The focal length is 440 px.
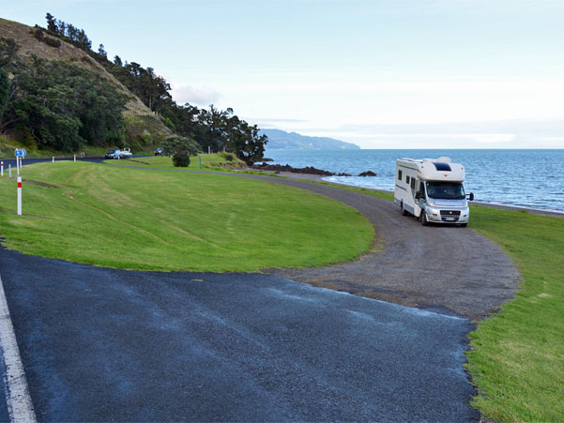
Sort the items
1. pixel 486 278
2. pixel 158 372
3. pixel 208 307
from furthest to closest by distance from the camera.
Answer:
pixel 486 278 → pixel 208 307 → pixel 158 372

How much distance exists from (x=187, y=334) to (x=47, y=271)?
4.72 metres

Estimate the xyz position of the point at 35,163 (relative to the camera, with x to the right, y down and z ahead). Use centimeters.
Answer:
(-2563, -497, 4675)

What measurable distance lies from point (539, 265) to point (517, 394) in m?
12.6

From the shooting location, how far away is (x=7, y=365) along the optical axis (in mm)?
5289

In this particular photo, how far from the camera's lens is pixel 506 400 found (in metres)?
5.30

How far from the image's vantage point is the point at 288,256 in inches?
623

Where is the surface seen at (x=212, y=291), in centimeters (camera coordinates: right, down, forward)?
(-147, 170, 942)

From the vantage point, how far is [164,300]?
8.30 meters

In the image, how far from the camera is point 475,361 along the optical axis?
645 centimetres

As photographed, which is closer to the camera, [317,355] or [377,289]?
[317,355]

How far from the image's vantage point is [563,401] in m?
5.43

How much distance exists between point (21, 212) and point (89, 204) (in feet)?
25.8

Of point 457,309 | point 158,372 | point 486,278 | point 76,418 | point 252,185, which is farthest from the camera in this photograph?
point 252,185

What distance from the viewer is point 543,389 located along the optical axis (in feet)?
18.7

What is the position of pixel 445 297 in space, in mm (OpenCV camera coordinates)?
(3989, 2110, 10575)

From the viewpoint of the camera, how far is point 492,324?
8436 millimetres

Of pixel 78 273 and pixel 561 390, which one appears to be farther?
pixel 78 273

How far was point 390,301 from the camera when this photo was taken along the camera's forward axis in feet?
32.3

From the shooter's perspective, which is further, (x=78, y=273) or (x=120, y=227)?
(x=120, y=227)

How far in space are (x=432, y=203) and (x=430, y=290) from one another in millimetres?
14609

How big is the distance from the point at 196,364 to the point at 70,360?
153cm

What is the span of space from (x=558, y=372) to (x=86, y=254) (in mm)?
10925
